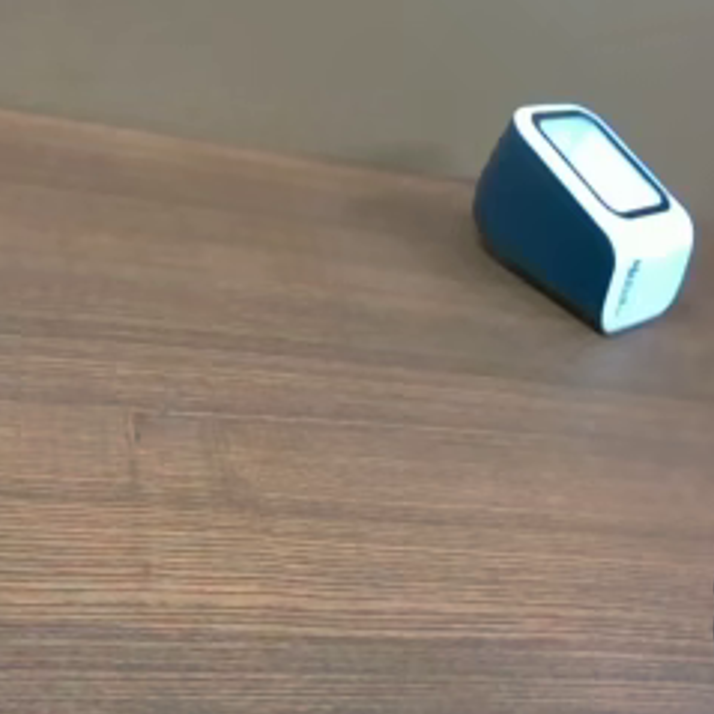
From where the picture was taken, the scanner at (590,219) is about 53 centimeters away.
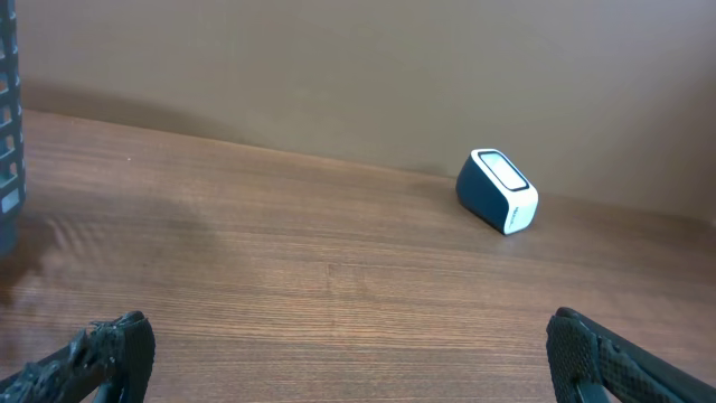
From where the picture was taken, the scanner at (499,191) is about 53 centimeters away.
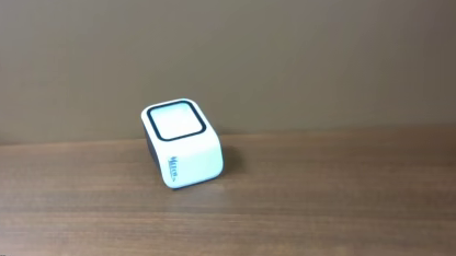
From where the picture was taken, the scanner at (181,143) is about 48 centimeters away.
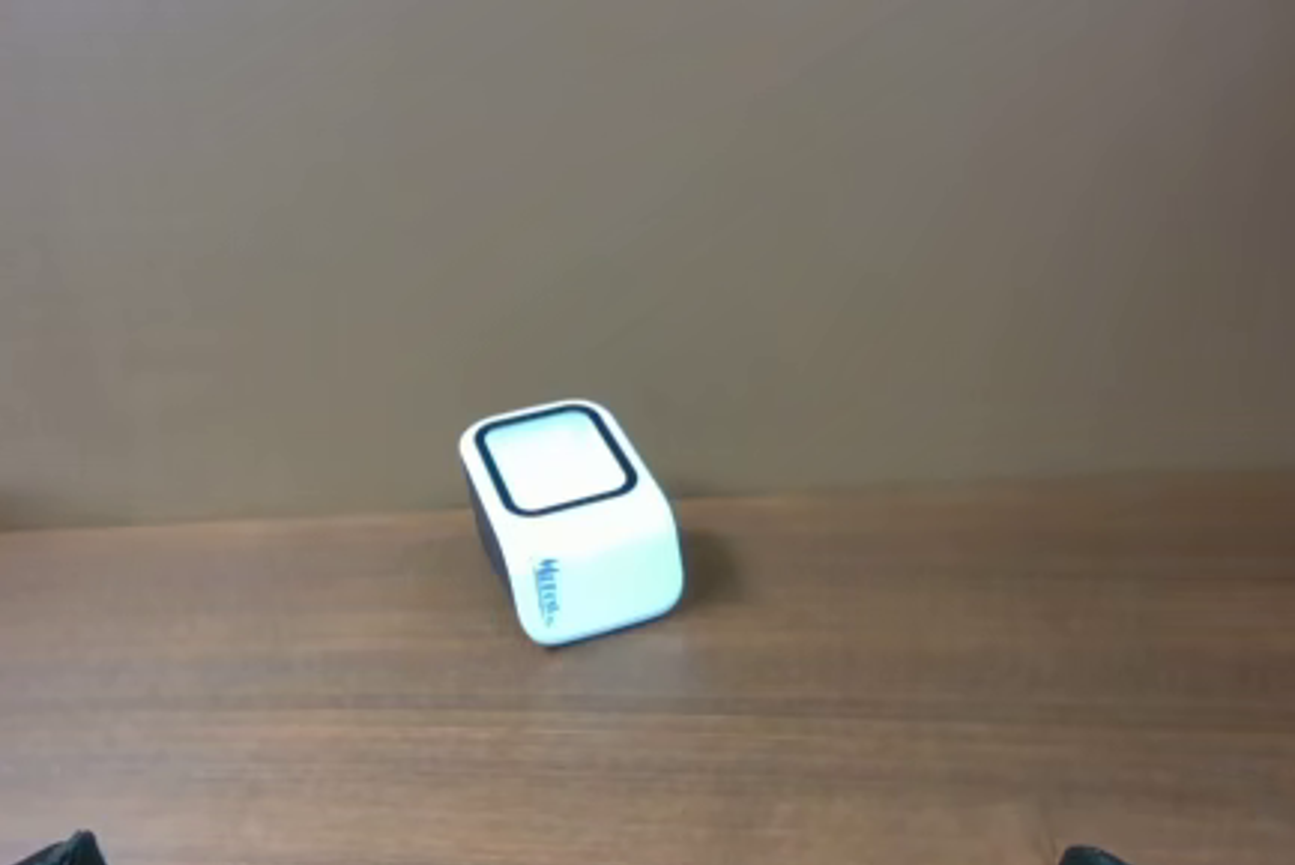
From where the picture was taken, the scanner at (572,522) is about 49 centimeters away.
